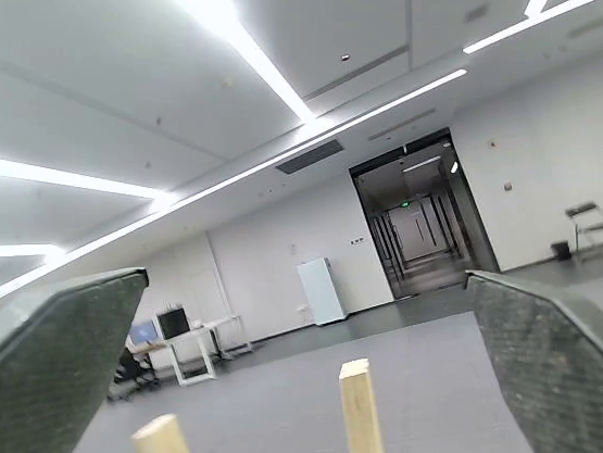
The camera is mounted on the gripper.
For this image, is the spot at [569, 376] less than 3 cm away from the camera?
Nope
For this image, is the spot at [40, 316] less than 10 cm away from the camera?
Yep
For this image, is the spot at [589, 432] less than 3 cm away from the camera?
Nope
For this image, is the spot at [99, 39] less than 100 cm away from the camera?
Nope
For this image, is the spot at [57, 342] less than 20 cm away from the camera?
Yep
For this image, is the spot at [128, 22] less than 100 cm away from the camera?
Nope
